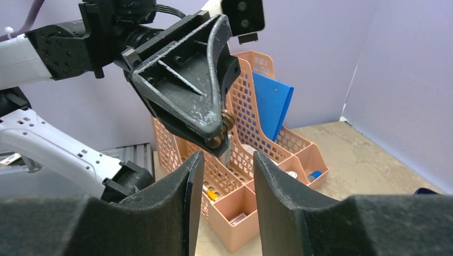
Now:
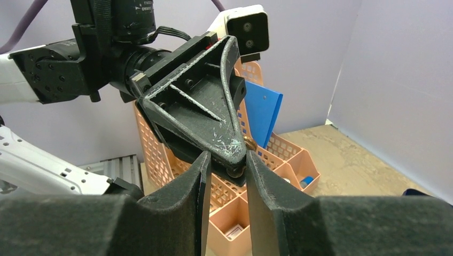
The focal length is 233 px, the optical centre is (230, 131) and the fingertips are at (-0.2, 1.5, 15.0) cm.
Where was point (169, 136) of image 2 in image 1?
[158, 110]
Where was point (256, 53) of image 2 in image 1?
[251, 33]
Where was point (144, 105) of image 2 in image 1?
[133, 79]
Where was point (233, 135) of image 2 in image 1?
[210, 107]
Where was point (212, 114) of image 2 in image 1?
[195, 89]
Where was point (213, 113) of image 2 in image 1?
[196, 88]
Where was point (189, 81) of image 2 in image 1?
[178, 58]
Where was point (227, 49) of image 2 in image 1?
[217, 28]
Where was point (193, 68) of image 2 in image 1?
[182, 45]
